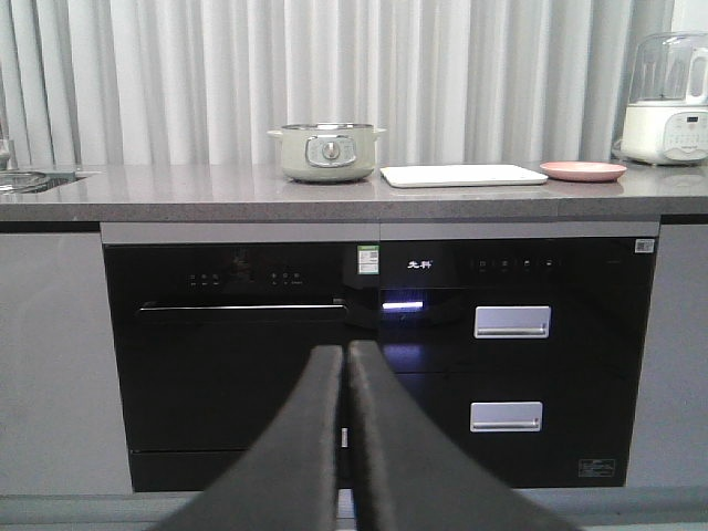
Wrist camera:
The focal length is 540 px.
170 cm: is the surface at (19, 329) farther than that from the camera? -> No.
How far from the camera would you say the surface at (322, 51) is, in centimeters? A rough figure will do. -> Around 170 cm.
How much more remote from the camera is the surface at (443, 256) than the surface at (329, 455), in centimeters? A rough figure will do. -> Around 105 cm.
